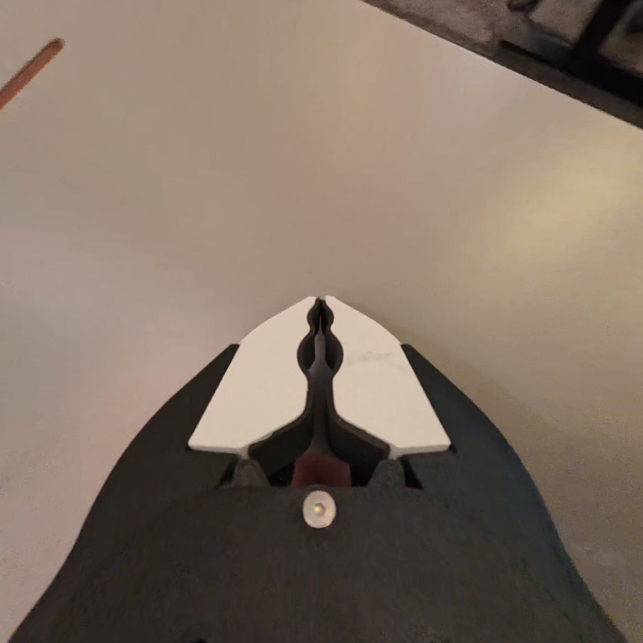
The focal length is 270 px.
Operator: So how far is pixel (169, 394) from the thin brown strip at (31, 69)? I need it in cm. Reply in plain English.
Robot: It's about 31.4 centimetres.
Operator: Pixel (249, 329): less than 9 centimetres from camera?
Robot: No
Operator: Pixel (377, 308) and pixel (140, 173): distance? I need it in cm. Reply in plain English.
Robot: They're about 19.1 centimetres apart.
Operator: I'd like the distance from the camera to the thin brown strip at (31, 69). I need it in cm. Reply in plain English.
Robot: Maybe 23.1 centimetres.
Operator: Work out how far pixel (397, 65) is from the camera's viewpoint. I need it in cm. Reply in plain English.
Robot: Around 17.2 centimetres.
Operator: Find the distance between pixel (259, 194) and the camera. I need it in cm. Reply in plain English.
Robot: I'd estimate 17.1 centimetres.
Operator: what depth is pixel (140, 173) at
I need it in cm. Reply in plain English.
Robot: 19.0 centimetres or so.
